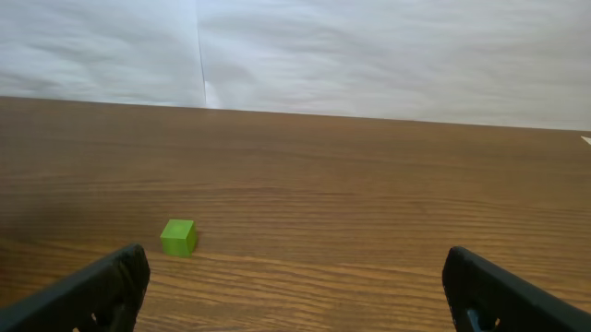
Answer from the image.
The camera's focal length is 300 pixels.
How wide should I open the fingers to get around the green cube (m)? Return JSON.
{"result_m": 0.036}
